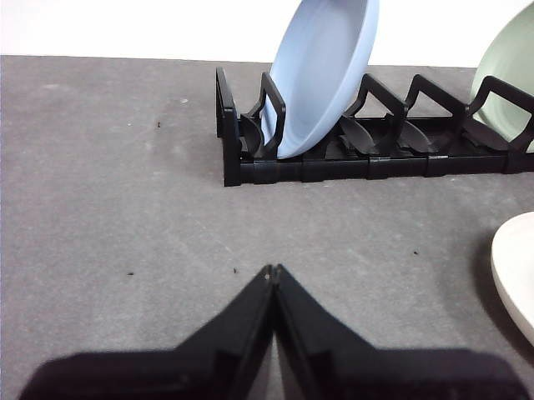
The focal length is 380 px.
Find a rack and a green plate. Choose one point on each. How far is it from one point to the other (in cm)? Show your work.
Rack: pixel (470, 141), depth ≈ 47.1 cm
Green plate: pixel (509, 58), depth ≈ 49.8 cm
Offset across the image ≈ 13.1 cm
Depth offset = 49.8 - 47.1 = 2.7 cm
Straight-line distance = √(offset across the image² + depth offset²) = √(13.1² + 2.7²) = 13.4 cm
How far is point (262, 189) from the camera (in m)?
0.369
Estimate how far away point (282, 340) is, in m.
0.104
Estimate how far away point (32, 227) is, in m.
0.300
